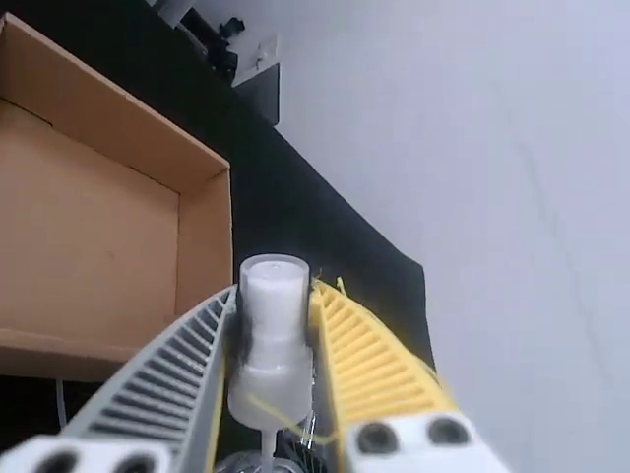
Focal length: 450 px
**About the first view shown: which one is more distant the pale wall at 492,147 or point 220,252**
pale wall at 492,147

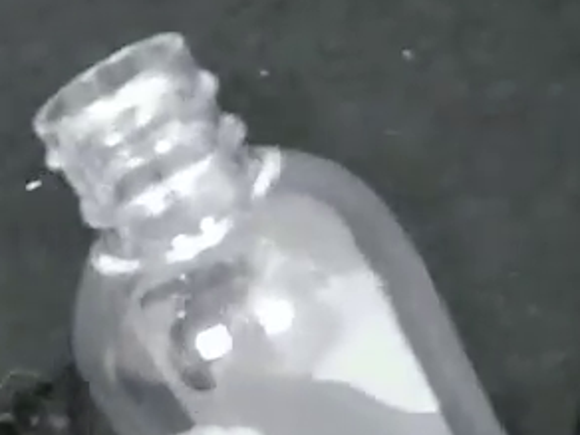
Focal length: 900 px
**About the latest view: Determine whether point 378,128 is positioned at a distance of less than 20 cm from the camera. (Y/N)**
Y

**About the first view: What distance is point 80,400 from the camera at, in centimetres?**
23.5

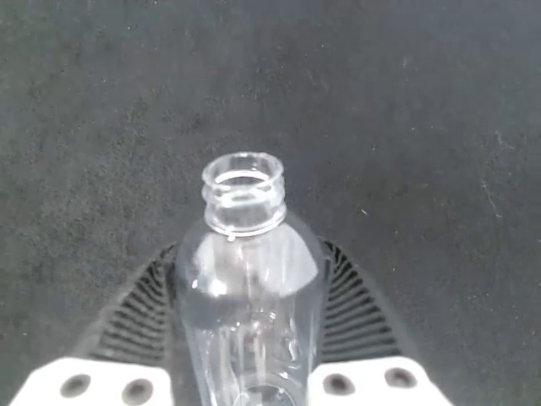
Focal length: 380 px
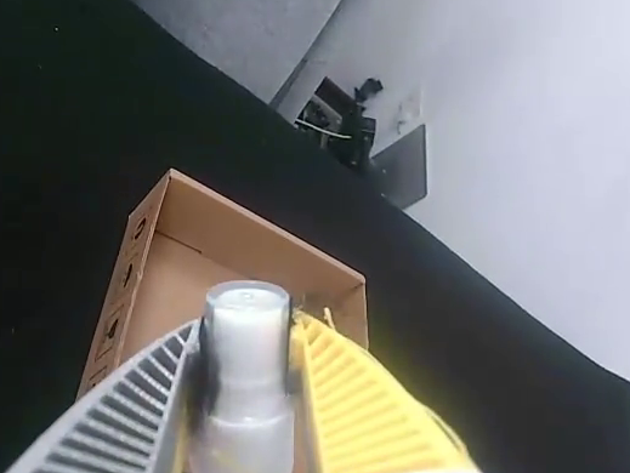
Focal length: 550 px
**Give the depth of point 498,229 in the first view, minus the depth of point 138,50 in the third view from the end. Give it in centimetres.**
65.2

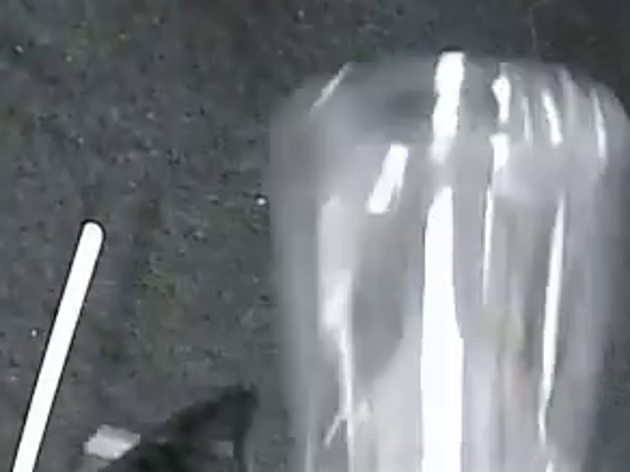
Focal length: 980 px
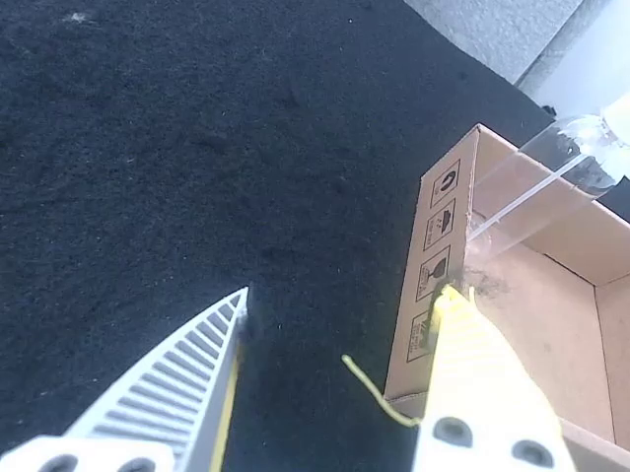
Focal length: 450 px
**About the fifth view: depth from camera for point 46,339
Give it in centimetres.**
17.8

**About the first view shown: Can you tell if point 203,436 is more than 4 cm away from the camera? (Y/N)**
Y

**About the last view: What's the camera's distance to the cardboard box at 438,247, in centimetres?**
22.4

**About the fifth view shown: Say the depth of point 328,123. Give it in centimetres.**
15.1

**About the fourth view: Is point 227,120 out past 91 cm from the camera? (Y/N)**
N

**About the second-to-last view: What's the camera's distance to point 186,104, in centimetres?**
15.6

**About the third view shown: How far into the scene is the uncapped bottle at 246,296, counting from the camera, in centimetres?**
11.2

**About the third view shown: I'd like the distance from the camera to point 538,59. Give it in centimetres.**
20.4

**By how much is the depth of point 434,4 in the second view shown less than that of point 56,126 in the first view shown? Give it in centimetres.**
15.8

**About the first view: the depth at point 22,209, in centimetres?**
24.6

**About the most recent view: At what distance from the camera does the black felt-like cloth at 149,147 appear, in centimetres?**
21.9

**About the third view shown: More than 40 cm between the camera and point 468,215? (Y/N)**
N

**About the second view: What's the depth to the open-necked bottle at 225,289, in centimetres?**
11.0

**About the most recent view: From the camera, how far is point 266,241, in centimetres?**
22.4

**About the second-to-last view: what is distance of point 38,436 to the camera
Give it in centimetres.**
18.6

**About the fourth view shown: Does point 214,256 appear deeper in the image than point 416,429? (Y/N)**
Y

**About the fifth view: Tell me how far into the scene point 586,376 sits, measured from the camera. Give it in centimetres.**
15.9

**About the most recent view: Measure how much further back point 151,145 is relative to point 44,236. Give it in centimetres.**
4.1

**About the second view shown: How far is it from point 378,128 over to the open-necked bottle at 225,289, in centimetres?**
3.0

